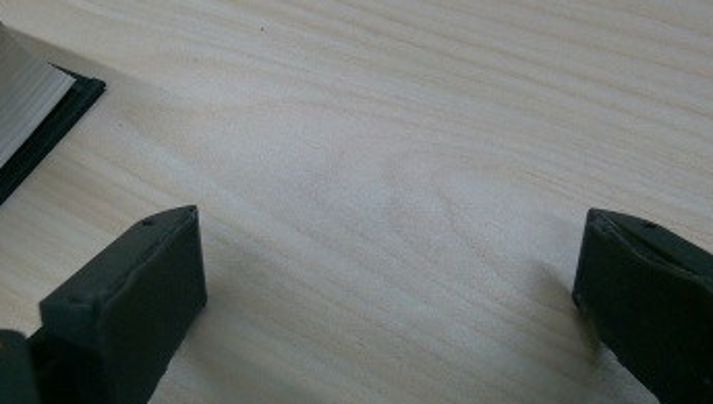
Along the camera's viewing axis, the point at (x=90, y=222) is 0.108 m out.
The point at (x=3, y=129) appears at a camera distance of 0.108 m.
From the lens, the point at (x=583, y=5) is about 0.147 m away.
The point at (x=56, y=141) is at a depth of 0.119 m.
